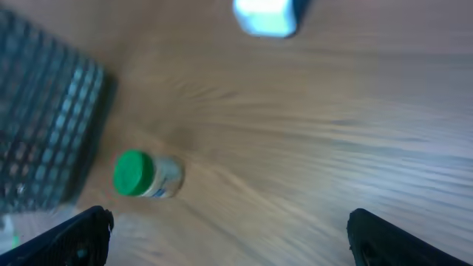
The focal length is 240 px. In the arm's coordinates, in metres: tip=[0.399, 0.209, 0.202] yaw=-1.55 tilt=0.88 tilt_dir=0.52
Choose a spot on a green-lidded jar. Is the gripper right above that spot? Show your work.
Green-lidded jar: pixel (148, 176)
Where the gripper would land: (328, 214)
Error right in the picture ≈ -0.226 m
Error up in the picture ≈ 0.048 m
Picture right, in the arm's axes = (cos(yaw), sin(yaw)) = (cos(-1.55), sin(-1.55)) = (0.021, -1.000)
Picture up, in the arm's axes = (-sin(yaw), cos(yaw)) = (1.000, 0.021)
Move = error right × picture right + error up × picture up = -0.226 × (0.021, -1.000) + 0.048 × (1.000, 0.021) = (0.043, 0.227) m
Goal = tip + move = (0.399, 0.209) + (0.043, 0.227) = (0.442, 0.436) m
Distance to move = √(0.043² + 0.227²) = 0.231 m
Lined up (within 0.02 m)? 0.231 ≥ 0.02, so no
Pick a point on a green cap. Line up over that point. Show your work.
Green cap: pixel (134, 174)
Where the gripper would land: (328, 214)
Error right in the picture ≈ -0.241 m
Error up in the picture ≈ 0.051 m
Picture right, in the arm's axes = (cos(yaw), sin(yaw)) = (cos(-1.55), sin(-1.55)) = (0.021, -1.000)
Picture up, in the arm's axes = (-sin(yaw), cos(yaw)) = (1.000, 0.021)
Move = error right × picture right + error up × picture up = -0.241 × (0.021, -1.000) + 0.051 × (1.000, 0.021) = (0.046, 0.242) m
Goal = tip + move = (0.399, 0.209) + (0.046, 0.242) = (0.445, 0.451) m
Distance to move = √(0.046² + 0.242²) = 0.246 m
Lined up before moving (within 0.02 m)? 0.246 ≥ 0.02, so no
